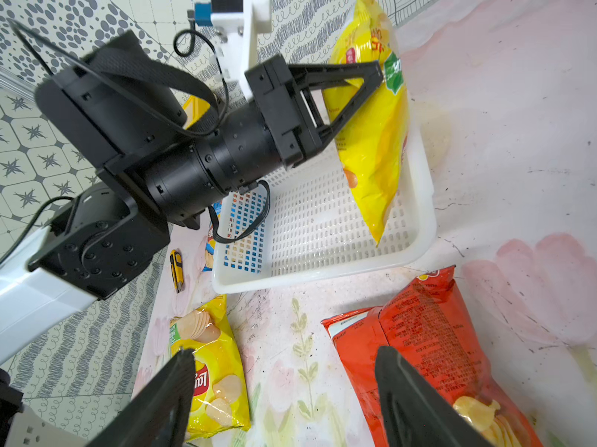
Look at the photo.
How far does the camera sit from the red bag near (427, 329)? 24.2 cm
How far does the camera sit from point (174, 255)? 73.8 cm
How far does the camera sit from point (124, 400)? 67.7 cm
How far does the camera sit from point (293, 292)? 44.6 cm
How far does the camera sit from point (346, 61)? 21.8 cm
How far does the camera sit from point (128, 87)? 14.2 cm
